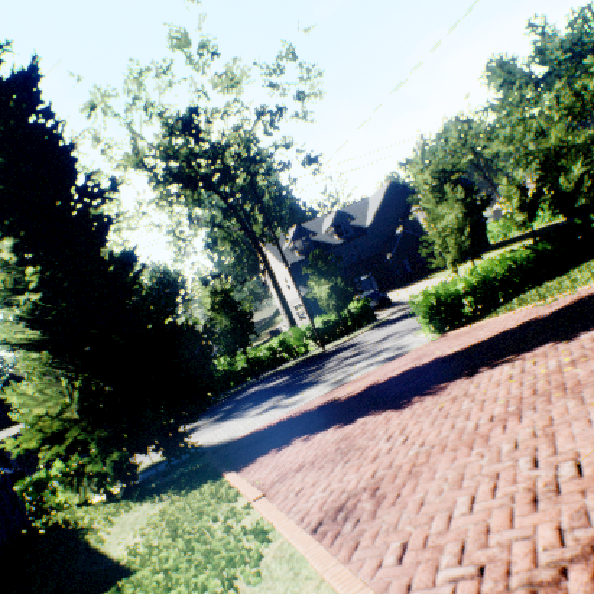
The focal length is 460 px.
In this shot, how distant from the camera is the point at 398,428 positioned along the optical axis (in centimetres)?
676

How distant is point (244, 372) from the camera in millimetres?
32184

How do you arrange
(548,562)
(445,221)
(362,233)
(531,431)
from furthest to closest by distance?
(362,233) > (445,221) > (531,431) > (548,562)

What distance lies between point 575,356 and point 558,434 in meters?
2.56

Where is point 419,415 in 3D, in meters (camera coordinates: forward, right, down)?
(6.94, 1.89, 1.85)

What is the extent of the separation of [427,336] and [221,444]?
9.22m

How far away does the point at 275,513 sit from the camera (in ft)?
17.6

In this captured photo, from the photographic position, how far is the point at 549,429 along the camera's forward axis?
14.7 feet

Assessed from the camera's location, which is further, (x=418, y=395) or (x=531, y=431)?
(x=418, y=395)

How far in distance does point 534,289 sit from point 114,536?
1638cm

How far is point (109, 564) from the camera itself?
6.54 m

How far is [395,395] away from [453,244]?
46.2 ft

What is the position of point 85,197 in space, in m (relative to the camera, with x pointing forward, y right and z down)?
(14.05, -6.19, -2.82)

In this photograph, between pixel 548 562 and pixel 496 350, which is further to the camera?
pixel 496 350

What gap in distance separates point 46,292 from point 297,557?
10.7 metres

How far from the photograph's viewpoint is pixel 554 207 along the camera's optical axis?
989 inches

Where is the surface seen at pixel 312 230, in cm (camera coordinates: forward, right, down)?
(5503, 185, -730)

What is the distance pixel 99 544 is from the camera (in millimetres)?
7842

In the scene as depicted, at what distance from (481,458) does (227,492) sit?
15.5ft

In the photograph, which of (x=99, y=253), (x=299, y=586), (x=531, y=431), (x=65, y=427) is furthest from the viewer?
(x=99, y=253)

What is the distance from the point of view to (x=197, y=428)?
848 inches

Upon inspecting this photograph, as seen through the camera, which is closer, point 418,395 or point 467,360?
point 418,395

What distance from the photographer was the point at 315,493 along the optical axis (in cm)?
551
